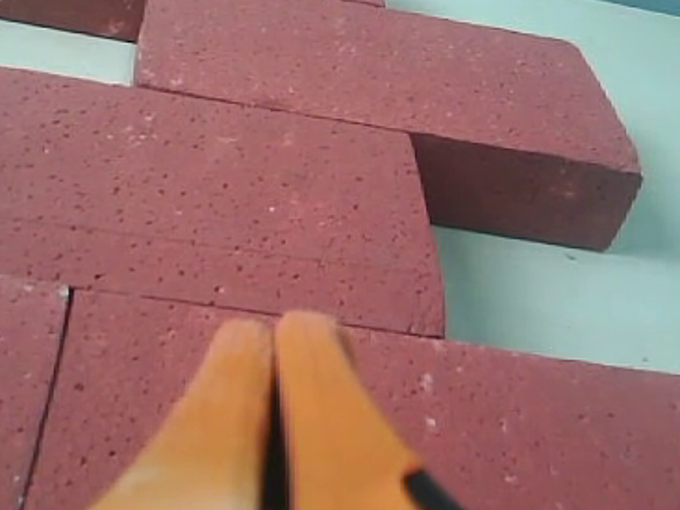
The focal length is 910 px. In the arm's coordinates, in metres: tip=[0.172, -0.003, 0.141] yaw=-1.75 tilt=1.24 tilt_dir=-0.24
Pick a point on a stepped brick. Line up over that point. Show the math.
Stepped brick: at (397, 88)
Where the gripper would land: below the picture
Gap right in the picture: about 0.084 m
Gap up in the picture: about 0.277 m
Picture right, in the arm's axes = (cos(yaw), sin(yaw)) = (cos(-1.75), sin(-1.75)) = (-0.178, -0.984)
Picture up, in the arm's axes = (-sin(yaw), cos(yaw)) = (0.984, -0.178)
Move = gap right * picture right + gap up * picture up = 0.084 * (-0.178, -0.984) + 0.277 * (0.984, -0.178) = (0.258, -0.132) m
New position = tip + move = (0.172, -0.003) + (0.258, -0.132) = (0.430, -0.135) m
Length of the move = sqrt(0.258^2 + (-0.132)^2) = 0.290 m
Lined up before moving (within 0.02 m)? 0.290 >= 0.02, so no
